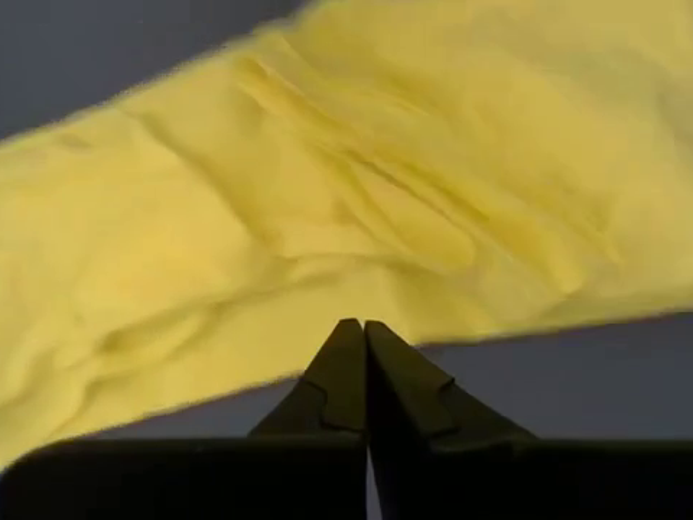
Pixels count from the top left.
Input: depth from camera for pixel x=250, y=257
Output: 24.6 cm
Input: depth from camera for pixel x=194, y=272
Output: 24.9 cm
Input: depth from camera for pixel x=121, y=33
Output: 29.8 cm
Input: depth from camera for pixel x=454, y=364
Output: 25.1 cm
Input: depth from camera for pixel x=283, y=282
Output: 25.2 cm
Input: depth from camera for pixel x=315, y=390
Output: 7.1 cm
